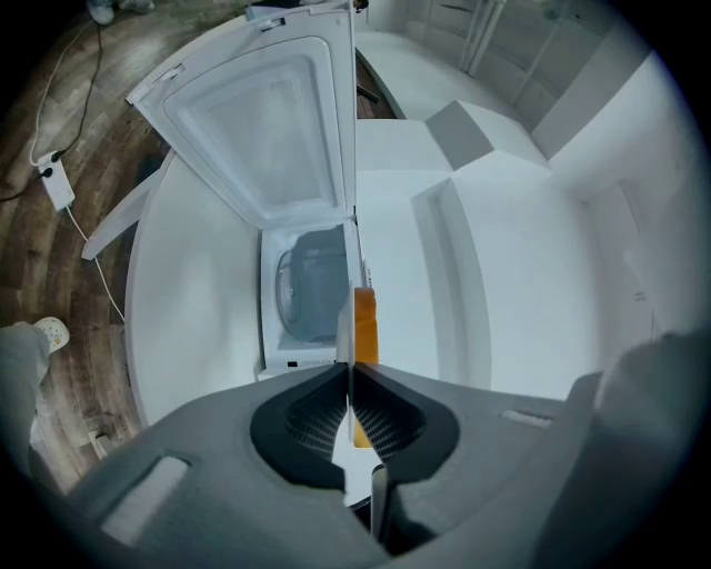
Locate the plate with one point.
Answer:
(342, 323)

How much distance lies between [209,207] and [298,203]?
167 millimetres

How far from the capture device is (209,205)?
21.9cm

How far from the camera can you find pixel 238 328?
290mm

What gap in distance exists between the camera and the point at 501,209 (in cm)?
59.7

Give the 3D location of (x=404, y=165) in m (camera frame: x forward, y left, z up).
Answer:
(0.595, -0.211, 0.486)

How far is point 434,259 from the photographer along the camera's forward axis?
72.8cm

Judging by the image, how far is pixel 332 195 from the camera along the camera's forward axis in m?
0.297

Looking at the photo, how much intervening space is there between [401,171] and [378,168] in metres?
0.097

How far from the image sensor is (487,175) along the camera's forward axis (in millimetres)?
584

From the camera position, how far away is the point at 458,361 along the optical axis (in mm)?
649

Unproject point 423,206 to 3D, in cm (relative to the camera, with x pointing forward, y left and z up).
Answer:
(77.4, -35.5, 38.9)

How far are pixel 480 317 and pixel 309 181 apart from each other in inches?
28.64

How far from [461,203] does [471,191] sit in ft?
0.357

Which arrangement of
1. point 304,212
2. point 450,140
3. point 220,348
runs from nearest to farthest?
point 220,348 < point 304,212 < point 450,140

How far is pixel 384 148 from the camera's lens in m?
0.612

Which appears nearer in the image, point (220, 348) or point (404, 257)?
point (220, 348)

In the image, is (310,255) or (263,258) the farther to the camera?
(310,255)
